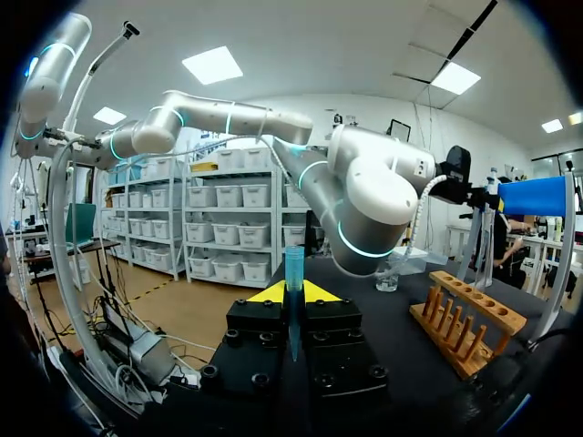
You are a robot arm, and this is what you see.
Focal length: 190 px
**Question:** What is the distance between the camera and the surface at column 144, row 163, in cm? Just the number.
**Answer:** 242.9

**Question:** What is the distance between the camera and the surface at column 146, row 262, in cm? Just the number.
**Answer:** 217.7

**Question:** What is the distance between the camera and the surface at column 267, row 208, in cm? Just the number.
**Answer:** 196.0

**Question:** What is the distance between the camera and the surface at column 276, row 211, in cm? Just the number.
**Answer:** 193.4

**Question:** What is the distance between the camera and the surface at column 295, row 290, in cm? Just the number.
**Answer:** 10.7

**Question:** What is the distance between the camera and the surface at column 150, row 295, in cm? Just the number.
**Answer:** 153.7

